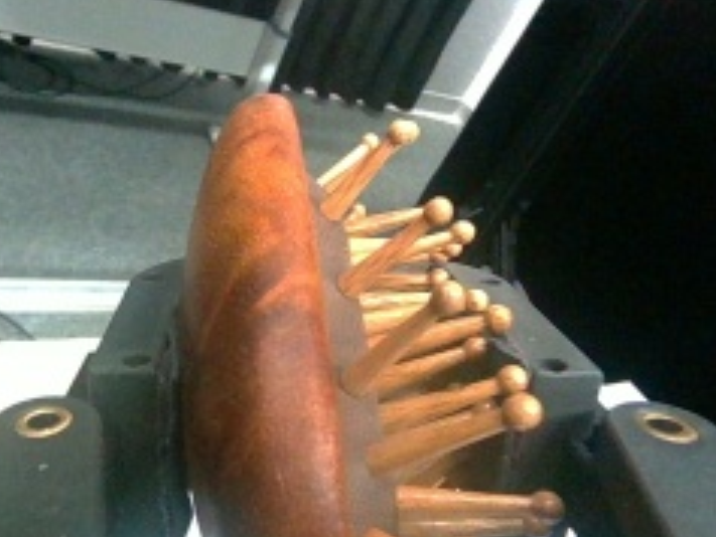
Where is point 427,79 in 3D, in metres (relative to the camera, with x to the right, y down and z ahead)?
(0.245, -0.701, 2.530)

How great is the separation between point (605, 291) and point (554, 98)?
393 millimetres

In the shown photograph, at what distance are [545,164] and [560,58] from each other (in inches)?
8.08

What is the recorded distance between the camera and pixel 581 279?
1.40 meters

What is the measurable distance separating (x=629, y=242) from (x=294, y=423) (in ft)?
4.46

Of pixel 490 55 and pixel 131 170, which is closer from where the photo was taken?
pixel 131 170

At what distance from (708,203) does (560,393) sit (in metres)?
1.28

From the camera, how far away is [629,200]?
1.33 m

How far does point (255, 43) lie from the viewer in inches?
64.06

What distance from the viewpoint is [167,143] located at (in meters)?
1.74

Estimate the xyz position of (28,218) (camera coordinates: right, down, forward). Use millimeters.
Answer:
(-689, -107, 1285)

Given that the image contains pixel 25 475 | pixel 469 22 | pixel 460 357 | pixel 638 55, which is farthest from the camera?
pixel 469 22

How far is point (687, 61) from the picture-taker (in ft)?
4.09

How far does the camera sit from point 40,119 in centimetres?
156.4

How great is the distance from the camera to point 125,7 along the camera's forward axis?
1.43 metres

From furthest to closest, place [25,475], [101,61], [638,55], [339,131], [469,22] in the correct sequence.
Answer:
1. [469,22]
2. [339,131]
3. [101,61]
4. [638,55]
5. [25,475]

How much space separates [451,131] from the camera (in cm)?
265.9

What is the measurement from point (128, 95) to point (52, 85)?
0.21 m

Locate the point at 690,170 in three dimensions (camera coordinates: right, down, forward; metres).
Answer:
(0.566, -0.169, 1.245)

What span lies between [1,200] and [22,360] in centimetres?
110.9

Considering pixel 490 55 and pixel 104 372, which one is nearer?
pixel 104 372

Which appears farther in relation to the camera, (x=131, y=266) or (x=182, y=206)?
(x=182, y=206)

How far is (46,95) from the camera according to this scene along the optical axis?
165.2 centimetres
